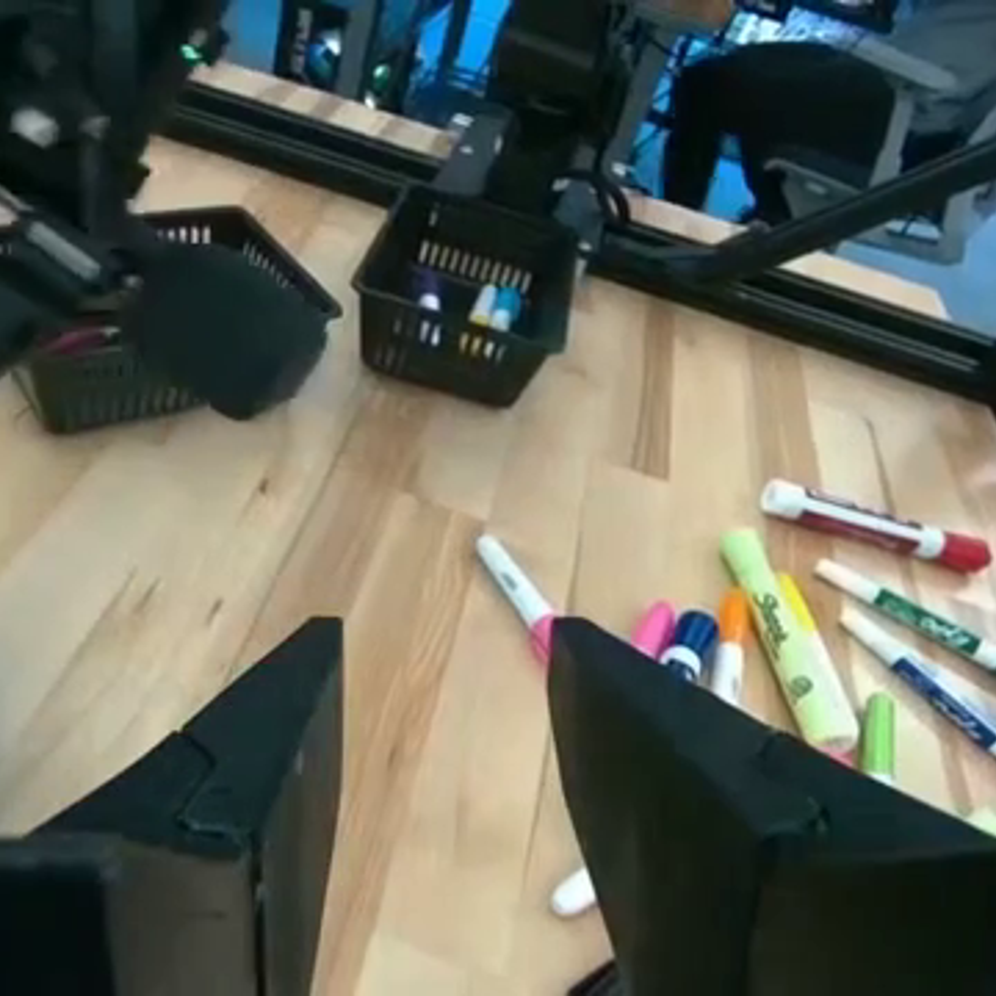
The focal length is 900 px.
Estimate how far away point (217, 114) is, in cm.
68.5
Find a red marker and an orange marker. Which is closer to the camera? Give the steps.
Red marker: at (792, 502), depth ≈ 46.2 cm
Orange marker: at (731, 621), depth ≈ 39.7 cm
Comparison: 39.7 < 46.2
Closer: orange marker
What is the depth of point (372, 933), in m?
0.274
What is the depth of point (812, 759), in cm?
7.1
